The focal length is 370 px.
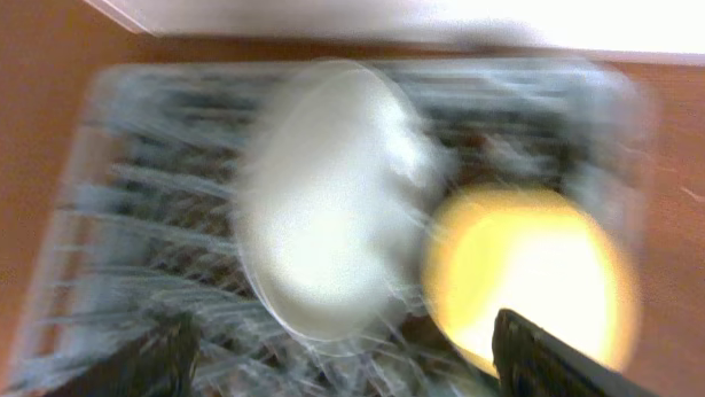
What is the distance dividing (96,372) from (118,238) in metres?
0.421

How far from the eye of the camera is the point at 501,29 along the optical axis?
1.046ft

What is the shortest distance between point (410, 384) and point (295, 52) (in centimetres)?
37.5

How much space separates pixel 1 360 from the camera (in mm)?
473

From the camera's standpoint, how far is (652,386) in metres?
0.260

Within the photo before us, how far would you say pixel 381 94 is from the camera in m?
0.303

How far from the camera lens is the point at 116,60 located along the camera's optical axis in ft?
1.719

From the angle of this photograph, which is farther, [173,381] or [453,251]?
[453,251]

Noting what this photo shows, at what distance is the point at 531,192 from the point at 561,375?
26.0 cm

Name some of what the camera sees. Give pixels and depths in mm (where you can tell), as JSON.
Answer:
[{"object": "bowl", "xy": [531, 277], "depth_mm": 197}, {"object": "rack", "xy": [131, 231], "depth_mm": 417}, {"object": "pale grey plate", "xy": [323, 209]}]

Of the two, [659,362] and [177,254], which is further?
[177,254]

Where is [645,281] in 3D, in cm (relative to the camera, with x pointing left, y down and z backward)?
(-21.6, 6.1, -27.4)

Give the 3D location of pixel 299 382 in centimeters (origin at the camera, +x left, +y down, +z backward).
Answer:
(4.9, 17.1, -34.3)

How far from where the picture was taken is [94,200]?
0.408 m

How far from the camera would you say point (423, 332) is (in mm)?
314

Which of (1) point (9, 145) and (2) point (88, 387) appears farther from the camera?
(1) point (9, 145)

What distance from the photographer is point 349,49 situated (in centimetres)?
41.6

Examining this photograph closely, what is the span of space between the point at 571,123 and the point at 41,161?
0.596m
